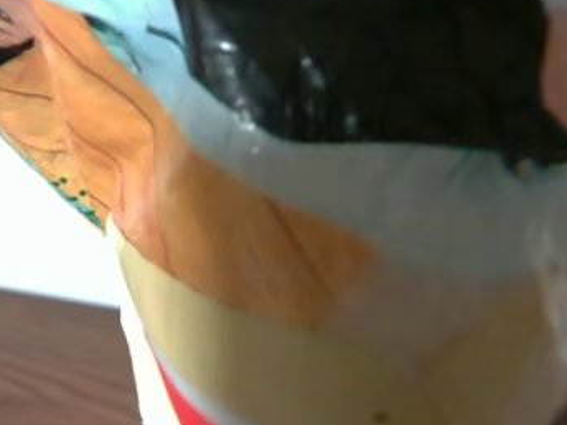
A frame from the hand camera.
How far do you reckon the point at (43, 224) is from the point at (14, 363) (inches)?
4.1 in

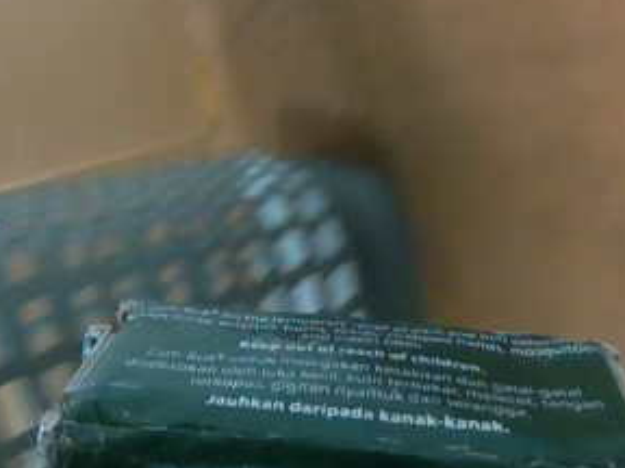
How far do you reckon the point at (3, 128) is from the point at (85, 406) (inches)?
28.6 in

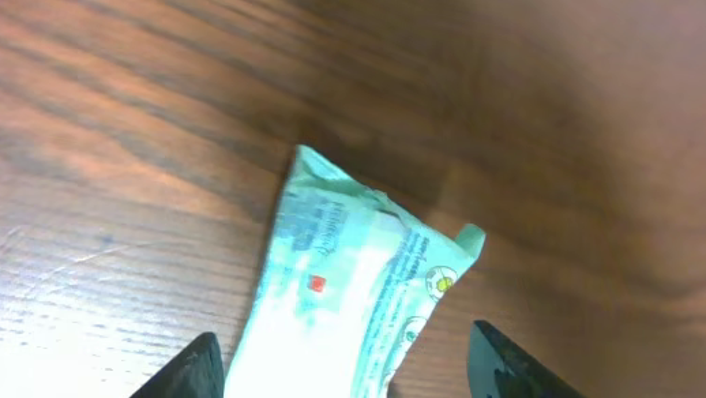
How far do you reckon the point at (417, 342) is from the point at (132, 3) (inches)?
7.2 in

